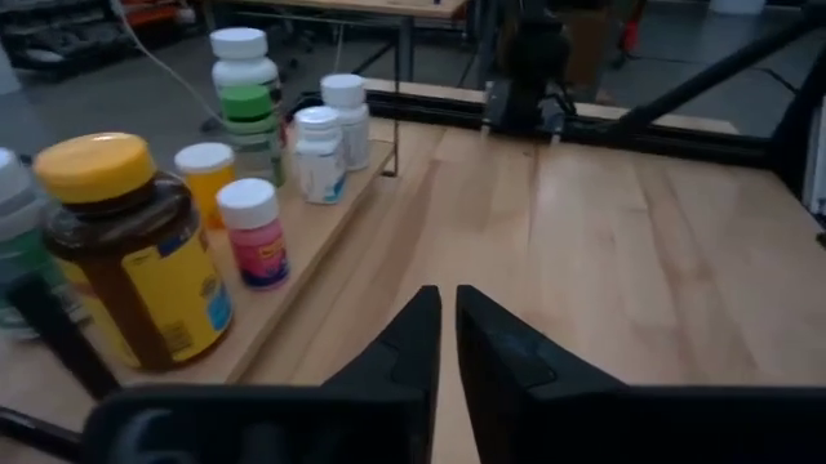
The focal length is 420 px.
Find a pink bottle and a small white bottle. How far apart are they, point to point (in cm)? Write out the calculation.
Pink bottle: pixel (248, 201), depth ≈ 27.7 cm
Small white bottle: pixel (342, 85), depth ≈ 41.5 cm
Gap in the image plane ≈ 13.3 cm
Depth gap = 41.5 - 27.7 = 13.8 cm
Total distance = sqrt(gap in the image plane^2 + depth gap^2) = sqrt(13.3^2 + 13.8^2) = 19.2 cm
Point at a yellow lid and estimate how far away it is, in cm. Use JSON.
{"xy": [96, 166], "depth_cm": 19.3}
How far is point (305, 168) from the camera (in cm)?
39.1
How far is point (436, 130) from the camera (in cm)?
67.2
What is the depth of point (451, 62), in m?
3.267
